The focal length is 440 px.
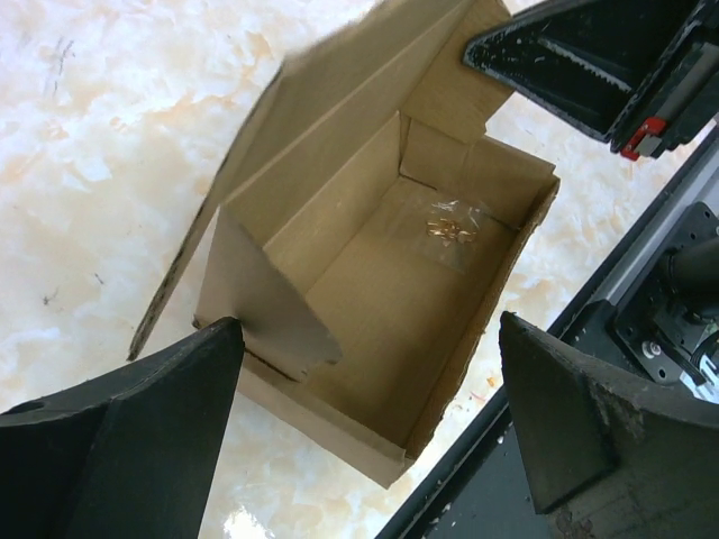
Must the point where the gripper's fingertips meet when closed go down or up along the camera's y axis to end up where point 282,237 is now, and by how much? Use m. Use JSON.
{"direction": "up", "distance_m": 0.034}

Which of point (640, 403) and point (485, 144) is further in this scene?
point (485, 144)

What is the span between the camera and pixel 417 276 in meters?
0.280

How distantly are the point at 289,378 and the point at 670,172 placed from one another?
445 mm

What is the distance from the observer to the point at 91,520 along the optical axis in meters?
0.073

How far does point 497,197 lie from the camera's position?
288 millimetres

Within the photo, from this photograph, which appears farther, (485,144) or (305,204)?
(485,144)

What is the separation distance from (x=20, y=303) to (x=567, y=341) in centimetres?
33.1

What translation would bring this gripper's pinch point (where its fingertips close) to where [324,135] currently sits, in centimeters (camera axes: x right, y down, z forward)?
(-1.5, -6.6, 0.3)

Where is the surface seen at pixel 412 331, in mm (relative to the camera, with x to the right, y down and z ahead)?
(29, 37, 264)

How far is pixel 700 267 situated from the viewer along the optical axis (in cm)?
33.6

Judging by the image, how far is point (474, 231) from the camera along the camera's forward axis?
0.299m

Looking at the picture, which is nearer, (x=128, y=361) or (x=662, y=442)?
(x=662, y=442)

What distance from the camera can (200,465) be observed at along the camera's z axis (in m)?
0.114

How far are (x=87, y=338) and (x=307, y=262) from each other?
0.369 feet

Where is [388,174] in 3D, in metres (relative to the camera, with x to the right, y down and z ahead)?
(0.015, -0.063, 0.288)

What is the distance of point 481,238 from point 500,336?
160 mm

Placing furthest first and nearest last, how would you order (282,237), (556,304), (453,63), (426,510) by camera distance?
(556,304) → (426,510) → (453,63) → (282,237)

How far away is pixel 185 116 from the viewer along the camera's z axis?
257 mm

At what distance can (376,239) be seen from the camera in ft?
0.929

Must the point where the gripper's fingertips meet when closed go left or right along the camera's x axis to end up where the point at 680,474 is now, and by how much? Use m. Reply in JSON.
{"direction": "right", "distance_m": 0.043}

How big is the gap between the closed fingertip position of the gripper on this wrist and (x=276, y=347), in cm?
3.2

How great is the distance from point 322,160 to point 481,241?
0.157 m

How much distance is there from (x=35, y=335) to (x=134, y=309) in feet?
0.138

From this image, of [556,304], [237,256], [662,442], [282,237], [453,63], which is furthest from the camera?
[556,304]

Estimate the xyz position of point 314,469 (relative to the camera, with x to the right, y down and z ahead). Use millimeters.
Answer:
(-27, 105, 229)

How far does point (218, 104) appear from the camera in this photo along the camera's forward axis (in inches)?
10.53
